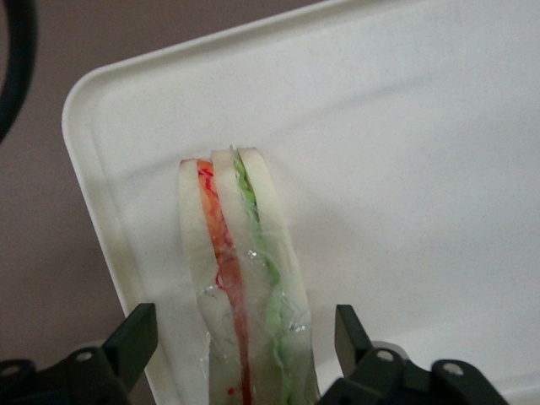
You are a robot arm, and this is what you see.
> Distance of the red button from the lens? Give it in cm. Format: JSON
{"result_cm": null}
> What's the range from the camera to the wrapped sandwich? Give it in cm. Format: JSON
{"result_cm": 14.8}
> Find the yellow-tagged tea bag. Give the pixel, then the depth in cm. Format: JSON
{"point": null, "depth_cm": null}
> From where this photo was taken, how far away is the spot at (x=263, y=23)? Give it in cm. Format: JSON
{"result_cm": 18.0}
